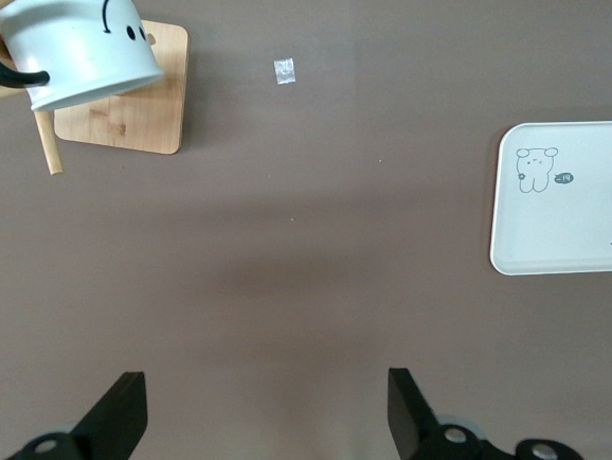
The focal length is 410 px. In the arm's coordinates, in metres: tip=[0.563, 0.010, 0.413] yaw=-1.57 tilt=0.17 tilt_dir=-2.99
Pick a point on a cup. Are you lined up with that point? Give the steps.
Cup: pixel (74, 36)
Where the gripper would land: (279, 192)
Gap right in the picture ≈ -0.121 m
Gap up in the picture ≈ 0.153 m
Picture right, in the arm's axes = (cos(yaw), sin(yaw)) = (cos(-1.57), sin(-1.57)) = (0.001, -1.000)
Picture up, in the arm's axes = (-sin(yaw), cos(yaw)) = (1.000, 0.001)
Move = gap right · picture right + gap up · picture up = -0.121 · (0.001, -1.000) + 0.153 · (1.000, 0.001) = (0.153, 0.121) m
New position = tip + move = (0.563, 0.010) + (0.153, 0.121) = (0.716, 0.131) m
Distance to move = √(0.153² + 0.121²) = 0.195 m
Lined up (within 0.02 m)? 0.195 ≥ 0.02, so no
